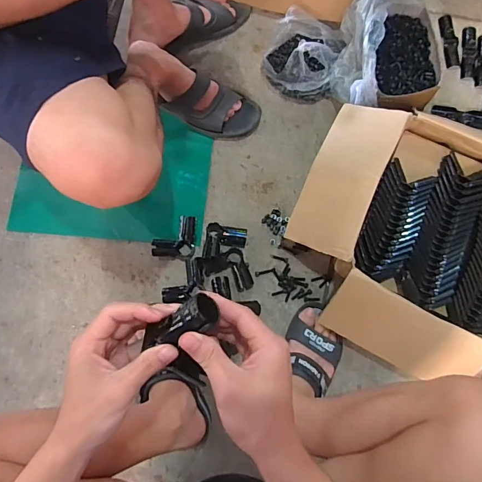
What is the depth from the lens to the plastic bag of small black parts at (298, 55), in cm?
84.4
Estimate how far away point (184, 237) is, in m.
0.78
